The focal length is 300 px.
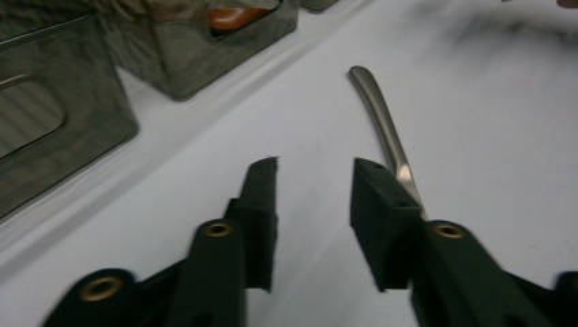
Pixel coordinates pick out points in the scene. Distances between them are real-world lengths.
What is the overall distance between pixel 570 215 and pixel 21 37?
29.8cm

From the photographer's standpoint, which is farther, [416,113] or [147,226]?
[416,113]

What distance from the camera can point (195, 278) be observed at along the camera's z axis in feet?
0.182

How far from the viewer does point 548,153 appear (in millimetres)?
210

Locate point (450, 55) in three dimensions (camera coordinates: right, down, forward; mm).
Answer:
(155, -104, 282)

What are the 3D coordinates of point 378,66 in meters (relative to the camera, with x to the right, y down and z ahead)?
(0.079, -0.087, 0.262)

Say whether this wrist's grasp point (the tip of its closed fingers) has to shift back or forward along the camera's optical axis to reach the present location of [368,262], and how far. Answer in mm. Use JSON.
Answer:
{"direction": "back", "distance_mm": 27}

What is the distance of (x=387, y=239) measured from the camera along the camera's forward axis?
0.246ft

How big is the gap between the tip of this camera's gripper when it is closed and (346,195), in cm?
6.9

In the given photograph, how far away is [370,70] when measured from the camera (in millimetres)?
257

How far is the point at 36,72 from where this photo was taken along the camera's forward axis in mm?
129

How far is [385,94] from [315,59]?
0.069m

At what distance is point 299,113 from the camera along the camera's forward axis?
21.7 centimetres

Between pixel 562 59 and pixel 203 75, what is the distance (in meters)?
0.342

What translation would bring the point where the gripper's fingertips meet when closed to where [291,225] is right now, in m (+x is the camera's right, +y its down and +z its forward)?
(-0.008, 0.026, 0.049)

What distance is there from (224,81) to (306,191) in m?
0.117

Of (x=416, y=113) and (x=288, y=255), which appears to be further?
(x=416, y=113)

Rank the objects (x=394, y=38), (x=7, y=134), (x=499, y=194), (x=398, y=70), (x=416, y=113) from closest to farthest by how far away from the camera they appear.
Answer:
(x=7, y=134), (x=499, y=194), (x=416, y=113), (x=398, y=70), (x=394, y=38)

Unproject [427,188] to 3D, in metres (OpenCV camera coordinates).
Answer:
(0.086, 0.016, 0.184)

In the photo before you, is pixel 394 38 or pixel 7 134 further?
pixel 394 38

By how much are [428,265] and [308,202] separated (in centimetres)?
10.8

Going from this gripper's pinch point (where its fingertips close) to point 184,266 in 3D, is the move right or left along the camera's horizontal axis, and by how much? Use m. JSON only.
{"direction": "left", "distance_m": 0.030}

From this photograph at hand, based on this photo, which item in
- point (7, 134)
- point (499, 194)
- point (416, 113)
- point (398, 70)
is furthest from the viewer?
point (398, 70)

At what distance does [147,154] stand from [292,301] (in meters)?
0.123

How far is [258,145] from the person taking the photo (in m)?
0.196

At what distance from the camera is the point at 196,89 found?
219 mm

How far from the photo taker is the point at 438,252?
0.202ft
